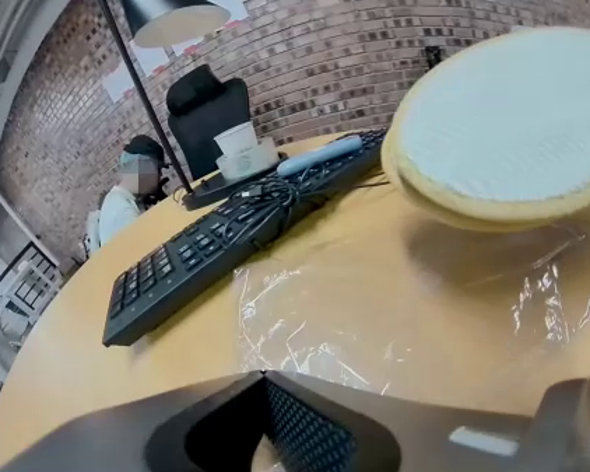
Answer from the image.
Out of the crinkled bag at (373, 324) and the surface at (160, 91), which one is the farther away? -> the surface at (160, 91)
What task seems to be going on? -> Handling items on a tabletop
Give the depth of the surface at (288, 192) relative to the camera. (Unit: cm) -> about 21.0cm
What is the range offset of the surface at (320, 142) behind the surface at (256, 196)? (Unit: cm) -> about 22.7cm
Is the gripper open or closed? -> The gripper looks open, with a gap between its jaws.
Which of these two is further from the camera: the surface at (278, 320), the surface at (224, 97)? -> the surface at (224, 97)
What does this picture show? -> A wide-angle view of a wooden table holding a black keyboard with a bundled cable, clear plastic, a lamp and a white cup, with a pale round object raised at the right and a person and a brick wall in the background.
